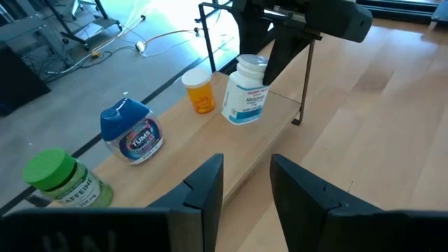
Q1. How wide should I open the fingers to get around the blue bottle at column 131, row 133, in millimetres?
A1. 66

Q2. Hey, which is nearer the camera, the green bottle at column 59, row 178 or the blue bottle at column 131, row 133?
A2. green bottle

Q3. Estimate depth: the white bottle at column 245, row 91. Use millimetres.
A3. 275

